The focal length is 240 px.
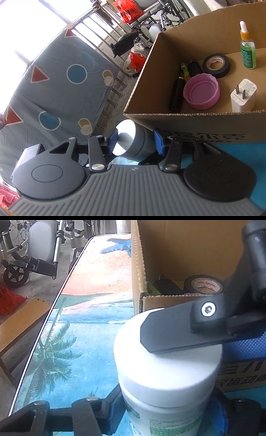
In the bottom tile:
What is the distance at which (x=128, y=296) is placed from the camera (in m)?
0.332

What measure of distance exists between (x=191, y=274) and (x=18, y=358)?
0.682 meters

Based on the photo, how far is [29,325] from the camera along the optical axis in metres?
0.747

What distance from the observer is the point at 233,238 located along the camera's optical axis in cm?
34.7

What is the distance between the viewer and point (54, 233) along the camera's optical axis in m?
0.979

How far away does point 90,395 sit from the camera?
0.214 metres

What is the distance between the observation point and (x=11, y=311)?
1123mm

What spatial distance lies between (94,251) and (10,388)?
580 mm

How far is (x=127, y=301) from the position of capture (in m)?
0.322

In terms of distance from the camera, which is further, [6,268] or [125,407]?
[6,268]

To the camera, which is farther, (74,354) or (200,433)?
(74,354)

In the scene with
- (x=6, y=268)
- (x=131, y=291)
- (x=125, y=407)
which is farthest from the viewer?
(x=6, y=268)

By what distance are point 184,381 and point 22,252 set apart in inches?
61.72

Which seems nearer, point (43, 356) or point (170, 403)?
point (170, 403)

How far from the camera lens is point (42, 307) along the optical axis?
0.818m

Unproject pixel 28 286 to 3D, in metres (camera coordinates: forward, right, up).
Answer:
(1.299, -0.616, 0.238)

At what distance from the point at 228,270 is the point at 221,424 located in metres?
0.348

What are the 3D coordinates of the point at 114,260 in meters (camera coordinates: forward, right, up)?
(0.423, -0.035, 0.120)

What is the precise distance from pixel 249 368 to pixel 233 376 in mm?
16

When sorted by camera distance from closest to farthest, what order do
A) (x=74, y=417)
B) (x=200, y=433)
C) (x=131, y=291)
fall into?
(x=74, y=417) < (x=200, y=433) < (x=131, y=291)

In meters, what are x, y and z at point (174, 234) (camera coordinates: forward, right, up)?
(0.345, 0.061, 0.144)

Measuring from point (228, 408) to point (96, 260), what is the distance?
0.387 m

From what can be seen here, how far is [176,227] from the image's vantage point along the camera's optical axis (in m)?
0.339
